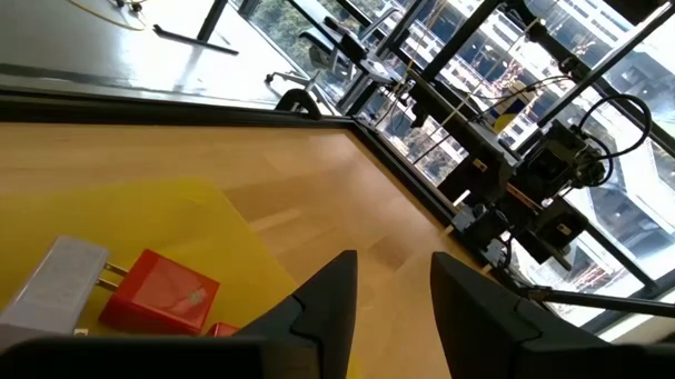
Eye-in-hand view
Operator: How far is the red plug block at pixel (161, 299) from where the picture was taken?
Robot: Around 224 millimetres.
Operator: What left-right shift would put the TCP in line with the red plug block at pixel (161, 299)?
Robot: 134 millimetres left.
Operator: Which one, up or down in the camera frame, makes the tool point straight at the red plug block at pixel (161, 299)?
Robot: Down.
